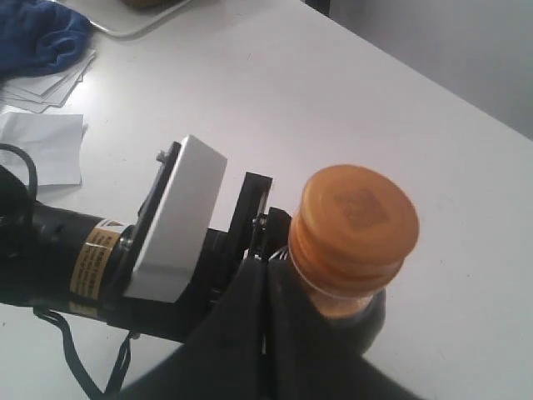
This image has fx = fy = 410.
**vertical gripper-frame offset to the bottle, in inches?**
0.5 inches up.

**Estimate depth: the bottle. [inches]**
It's about 5.2 inches away.

**Need the left-right offset of the bottle wrt the fingertips. [inches]**
Maybe 1.2 inches right.

